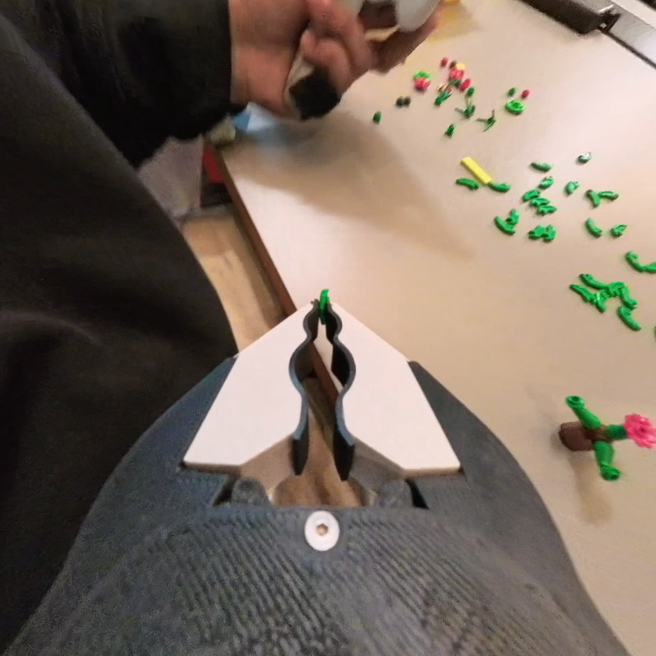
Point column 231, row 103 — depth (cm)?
22.1 cm
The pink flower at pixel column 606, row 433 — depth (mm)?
148 mm
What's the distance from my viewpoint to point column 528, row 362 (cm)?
18.6 cm
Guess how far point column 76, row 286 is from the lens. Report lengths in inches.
4.3 in
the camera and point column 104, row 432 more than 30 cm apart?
no
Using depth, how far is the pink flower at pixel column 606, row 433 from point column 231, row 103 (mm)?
318 mm
